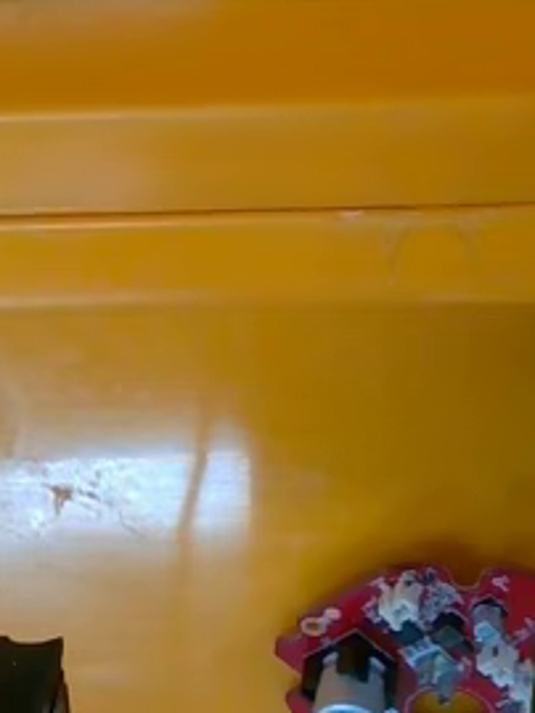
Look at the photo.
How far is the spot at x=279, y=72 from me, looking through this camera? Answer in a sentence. The camera sees the spot at x=279, y=72 at a depth of 14.1 cm.
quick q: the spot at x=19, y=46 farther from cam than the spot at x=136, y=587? nope
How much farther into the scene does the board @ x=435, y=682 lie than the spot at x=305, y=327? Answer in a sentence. Relative to the spot at x=305, y=327, the board @ x=435, y=682 is further back by 3.7 cm.
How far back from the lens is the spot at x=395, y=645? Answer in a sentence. Along the camera's viewing axis, the spot at x=395, y=645 is 25.4 cm out.
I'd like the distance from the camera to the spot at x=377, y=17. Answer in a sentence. The z-distance from the camera to the spot at x=377, y=17 is 16.1 cm.
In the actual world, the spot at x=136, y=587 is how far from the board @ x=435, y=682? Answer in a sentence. A straight line from the spot at x=136, y=587 to the board @ x=435, y=682 would be 7.4 cm long.
